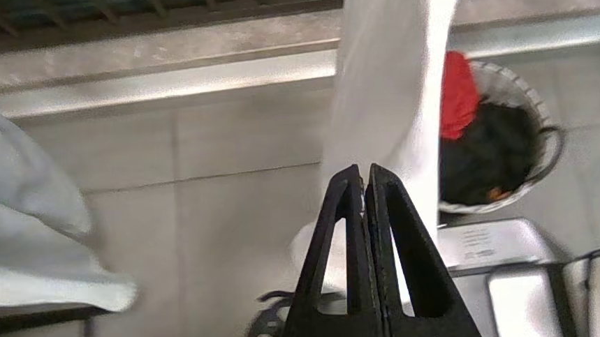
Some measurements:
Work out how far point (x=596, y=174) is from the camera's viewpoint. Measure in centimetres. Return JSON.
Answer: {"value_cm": 122}
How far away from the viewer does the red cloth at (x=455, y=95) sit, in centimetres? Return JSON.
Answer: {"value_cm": 99}
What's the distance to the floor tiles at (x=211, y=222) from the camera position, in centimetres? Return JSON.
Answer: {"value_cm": 134}
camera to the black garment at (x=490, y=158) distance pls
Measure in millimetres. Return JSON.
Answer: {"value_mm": 982}
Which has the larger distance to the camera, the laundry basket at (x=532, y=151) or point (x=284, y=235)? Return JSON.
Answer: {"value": "point (x=284, y=235)"}
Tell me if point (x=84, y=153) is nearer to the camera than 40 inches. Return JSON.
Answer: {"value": false}
